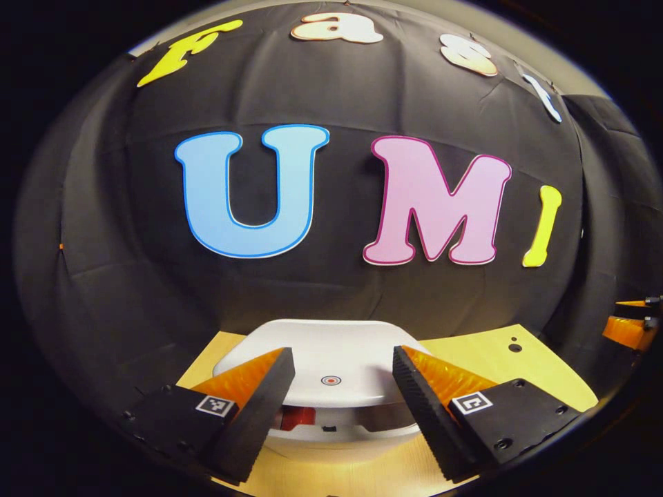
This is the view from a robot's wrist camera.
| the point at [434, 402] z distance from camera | 6.6 cm |
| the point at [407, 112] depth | 35.2 cm |
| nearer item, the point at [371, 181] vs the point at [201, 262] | the point at [371, 181] |
